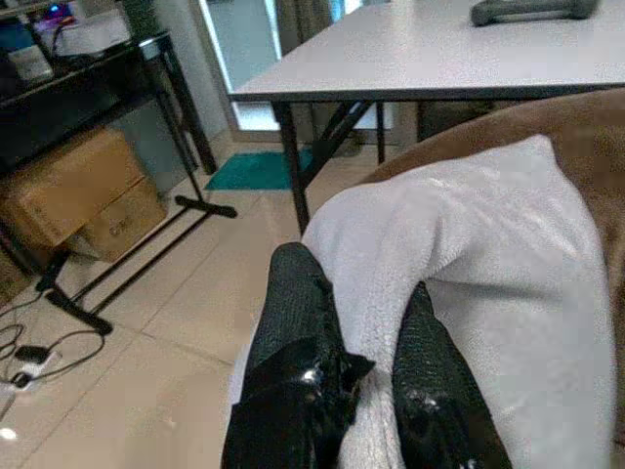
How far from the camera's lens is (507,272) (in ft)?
0.345

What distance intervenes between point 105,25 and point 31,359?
105.7 cm

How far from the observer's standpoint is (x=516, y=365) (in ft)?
0.341

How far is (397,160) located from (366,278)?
0.436 meters

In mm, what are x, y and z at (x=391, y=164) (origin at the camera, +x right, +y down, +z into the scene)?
(94, -82, 480)

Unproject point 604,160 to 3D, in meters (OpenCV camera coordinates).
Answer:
(0.284, -0.070, 0.386)

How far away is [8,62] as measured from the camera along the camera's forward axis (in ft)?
3.601

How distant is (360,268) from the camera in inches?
2.74

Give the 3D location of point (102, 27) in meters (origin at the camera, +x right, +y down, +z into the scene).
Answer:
(-0.691, -0.667, 1.279)

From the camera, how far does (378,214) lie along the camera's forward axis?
0.261 feet

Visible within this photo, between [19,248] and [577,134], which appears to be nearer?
[577,134]

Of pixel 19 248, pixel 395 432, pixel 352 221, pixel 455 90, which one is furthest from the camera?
pixel 19 248

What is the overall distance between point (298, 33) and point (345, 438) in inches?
59.81

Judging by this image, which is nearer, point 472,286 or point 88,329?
point 472,286

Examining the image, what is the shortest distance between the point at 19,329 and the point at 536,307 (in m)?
1.615

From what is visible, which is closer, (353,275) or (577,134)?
(353,275)

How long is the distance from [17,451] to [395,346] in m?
1.304

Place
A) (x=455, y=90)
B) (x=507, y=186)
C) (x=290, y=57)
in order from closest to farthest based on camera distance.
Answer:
(x=507, y=186) → (x=455, y=90) → (x=290, y=57)

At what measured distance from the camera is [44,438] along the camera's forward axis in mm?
999

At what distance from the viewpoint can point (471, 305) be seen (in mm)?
102

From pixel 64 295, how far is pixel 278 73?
39.85 inches

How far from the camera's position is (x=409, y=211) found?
0.080 m

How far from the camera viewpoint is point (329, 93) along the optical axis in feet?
2.002
